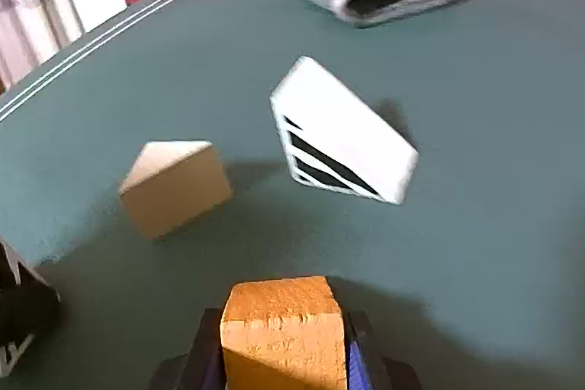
| camera proximity the plain wooden wedge at column 175, row 186 vs the orange block | the orange block |
| the striped white wedge at column 342, row 143 overall length | 6 cm |
| the striped white wedge at column 342, row 143 width (real) | 4 cm |
| the plain wooden wedge at column 175, row 186 - width | 4 cm |
